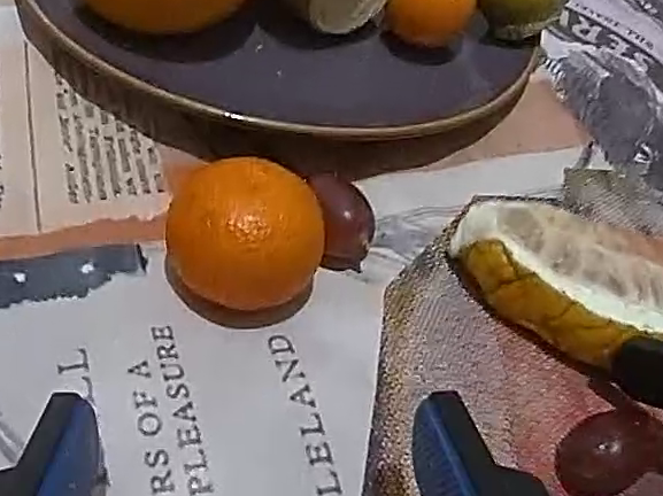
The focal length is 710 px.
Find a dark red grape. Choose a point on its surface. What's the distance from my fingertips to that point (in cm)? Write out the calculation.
Where the fingertips would meet: pixel (259, 414), depth ≈ 13.1 cm
Dark red grape: pixel (341, 215), depth ≈ 17.8 cm
Forward = object depth − fingertip depth = 17.8 − 13.1 = 4.7 cm
Right of the fingertips ≈ 2.1 cm
Down from the fingertips ≈ -3.8 cm
Total distance = √(forward² + right² + down²) = √(4.7² + 2.1² + (-3.8)²) = 6.4 cm
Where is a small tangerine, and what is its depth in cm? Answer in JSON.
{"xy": [434, 4], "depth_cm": 22.4}
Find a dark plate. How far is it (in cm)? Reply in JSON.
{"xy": [257, 87], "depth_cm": 21.5}
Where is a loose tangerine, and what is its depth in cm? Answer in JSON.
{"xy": [245, 233], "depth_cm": 15.4}
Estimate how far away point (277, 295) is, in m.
0.16
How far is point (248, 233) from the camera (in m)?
0.15
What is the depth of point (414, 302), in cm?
17.7
